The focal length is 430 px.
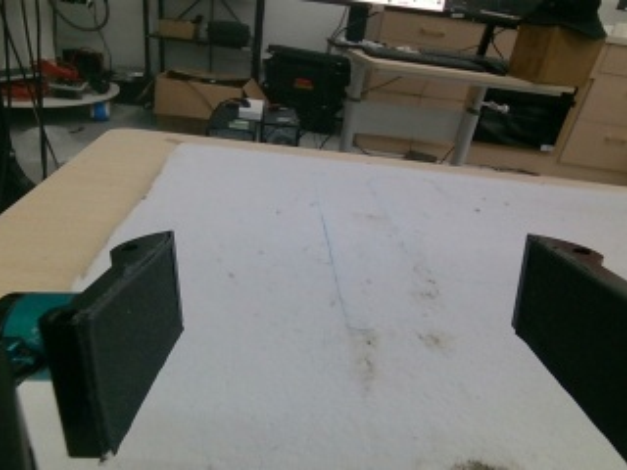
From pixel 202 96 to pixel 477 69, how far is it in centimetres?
153.5

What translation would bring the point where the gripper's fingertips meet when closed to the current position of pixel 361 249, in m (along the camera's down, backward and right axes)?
(0.003, -0.200, 0.028)

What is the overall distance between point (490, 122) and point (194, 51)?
211.0 cm

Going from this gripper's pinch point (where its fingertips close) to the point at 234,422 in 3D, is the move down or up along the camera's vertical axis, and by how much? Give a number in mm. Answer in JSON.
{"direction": "down", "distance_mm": 69}

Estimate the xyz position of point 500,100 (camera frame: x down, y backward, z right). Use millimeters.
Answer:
(-862, -2741, 1200)

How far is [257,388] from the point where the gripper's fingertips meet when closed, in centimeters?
10.2

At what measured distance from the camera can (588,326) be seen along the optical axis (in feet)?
0.266

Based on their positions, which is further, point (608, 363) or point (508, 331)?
point (508, 331)

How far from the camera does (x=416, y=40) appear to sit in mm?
2469

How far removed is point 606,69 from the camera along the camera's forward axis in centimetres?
256.3

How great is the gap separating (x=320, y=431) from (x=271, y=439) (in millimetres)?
21

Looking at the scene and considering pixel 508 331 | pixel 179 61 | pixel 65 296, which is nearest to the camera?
pixel 65 296

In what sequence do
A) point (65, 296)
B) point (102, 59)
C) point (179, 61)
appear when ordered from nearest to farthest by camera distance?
point (65, 296)
point (102, 59)
point (179, 61)

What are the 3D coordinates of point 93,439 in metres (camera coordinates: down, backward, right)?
(0.033, -0.067, -0.035)

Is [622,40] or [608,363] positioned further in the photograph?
[622,40]

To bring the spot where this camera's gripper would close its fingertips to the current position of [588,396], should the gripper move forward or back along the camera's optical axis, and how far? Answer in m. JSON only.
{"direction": "back", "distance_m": 0.032}

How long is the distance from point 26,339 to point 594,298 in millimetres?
100

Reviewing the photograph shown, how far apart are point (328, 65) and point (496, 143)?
1.236 meters

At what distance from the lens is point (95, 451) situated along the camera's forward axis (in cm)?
6.7

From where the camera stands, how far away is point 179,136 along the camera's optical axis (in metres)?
0.505

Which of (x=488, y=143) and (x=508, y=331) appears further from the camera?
(x=488, y=143)

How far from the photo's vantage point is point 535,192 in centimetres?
47.9

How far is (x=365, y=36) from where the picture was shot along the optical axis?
98.66 inches

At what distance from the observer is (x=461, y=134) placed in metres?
2.020

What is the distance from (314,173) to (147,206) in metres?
0.178

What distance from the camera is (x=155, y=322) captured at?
85 millimetres

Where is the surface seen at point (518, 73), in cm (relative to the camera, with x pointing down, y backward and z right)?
(-59.6, -157.4, 75.4)
